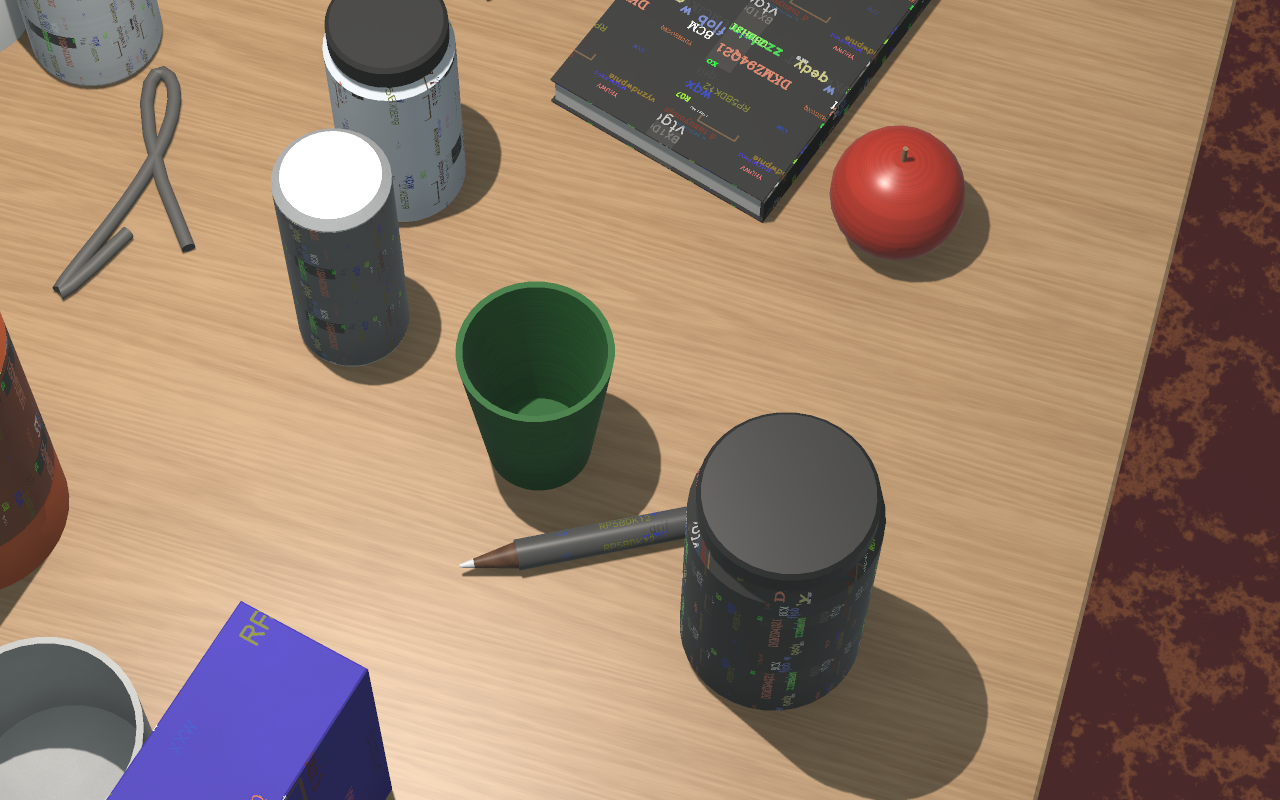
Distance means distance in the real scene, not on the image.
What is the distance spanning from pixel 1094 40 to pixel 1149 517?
0.717 m

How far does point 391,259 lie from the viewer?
127.2 centimetres

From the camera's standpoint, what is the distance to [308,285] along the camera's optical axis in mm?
1272

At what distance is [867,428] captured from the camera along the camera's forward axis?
52.23 inches

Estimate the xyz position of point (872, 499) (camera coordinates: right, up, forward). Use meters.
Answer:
(0.095, -0.041, 1.148)

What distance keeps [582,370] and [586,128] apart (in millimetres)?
164

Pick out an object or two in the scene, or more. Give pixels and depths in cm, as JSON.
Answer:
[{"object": "can", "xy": [342, 245], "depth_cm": 123.3}, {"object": "jar", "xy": [780, 560], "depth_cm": 113.5}]

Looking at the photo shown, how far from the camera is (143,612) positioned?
1.280 meters

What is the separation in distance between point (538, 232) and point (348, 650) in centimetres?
23.4

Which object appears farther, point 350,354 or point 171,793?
point 350,354

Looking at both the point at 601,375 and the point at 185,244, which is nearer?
the point at 601,375

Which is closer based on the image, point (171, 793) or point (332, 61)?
point (171, 793)

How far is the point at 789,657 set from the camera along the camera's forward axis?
1199 millimetres

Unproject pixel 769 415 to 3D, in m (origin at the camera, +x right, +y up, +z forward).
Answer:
(0.054, -0.006, 1.165)

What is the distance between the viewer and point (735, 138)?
4.512 feet

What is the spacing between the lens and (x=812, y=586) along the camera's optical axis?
3.745ft

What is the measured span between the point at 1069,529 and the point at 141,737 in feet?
1.428

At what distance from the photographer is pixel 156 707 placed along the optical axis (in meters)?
1.259
